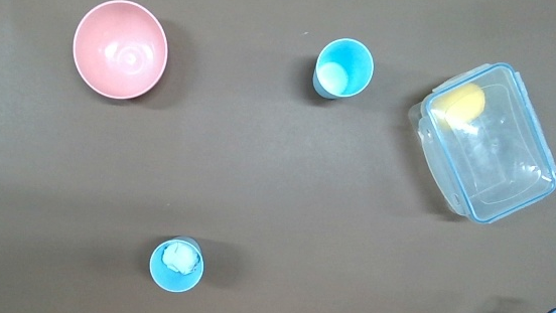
In the robot's view, is the pink bowl at <119, 39> wider than 0.2 metres?
[A] No
[B] Yes
A
Determine whether the pink bowl at <119, 39> must move left or right to become horizontally centred in the image.
[A] right
[B] left
A
To reach the cup, does the pink bowl at <119, 39> need to go left or right, judging by the image?
[A] right
[B] left
A
